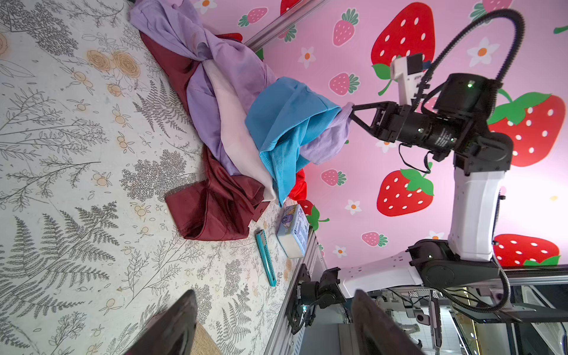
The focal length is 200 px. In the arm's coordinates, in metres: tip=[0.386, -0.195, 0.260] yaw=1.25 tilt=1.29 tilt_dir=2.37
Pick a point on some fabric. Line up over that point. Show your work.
Fabric: pixel (241, 149)
Going straight down, the gripper lands at: (76, 314)
Error right in the image ≈ 0.118 m
Error up in the image ≈ 0.260 m
Image right, in the arm's axes = (cos(yaw), sin(yaw)) = (cos(1.25), sin(1.25)) = (0.315, 0.949)
Image up, in the arm's axes = (-sin(yaw), cos(yaw)) = (-0.949, 0.315)
Move = error right × image right + error up × image up = 0.118 × (0.315, 0.949) + 0.260 × (-0.949, 0.315) = (-0.210, 0.194) m
New position = tip + move = (0.386, -0.195) + (-0.210, 0.194) = (0.176, -0.001) m
Distance to move = √((-0.210)² + 0.194²) = 0.286 m
Lined up to begin with (within 0.02 m)? 0.286 ≥ 0.02, so no
